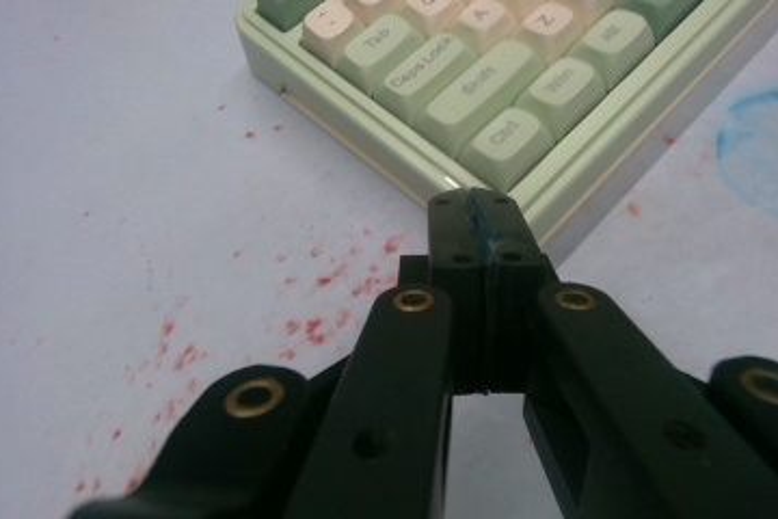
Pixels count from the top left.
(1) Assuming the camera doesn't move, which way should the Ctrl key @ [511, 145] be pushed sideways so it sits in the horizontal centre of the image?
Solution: left
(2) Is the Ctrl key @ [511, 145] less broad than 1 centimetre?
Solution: no
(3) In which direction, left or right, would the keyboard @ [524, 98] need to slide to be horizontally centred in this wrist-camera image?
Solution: left
